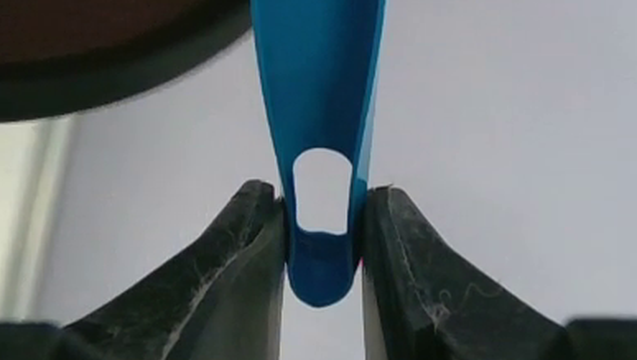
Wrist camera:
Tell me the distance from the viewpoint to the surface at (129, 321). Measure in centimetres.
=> 7.3 centimetres
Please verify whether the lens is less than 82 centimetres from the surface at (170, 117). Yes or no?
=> Yes
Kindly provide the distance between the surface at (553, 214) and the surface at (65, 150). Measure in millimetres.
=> 289 millimetres
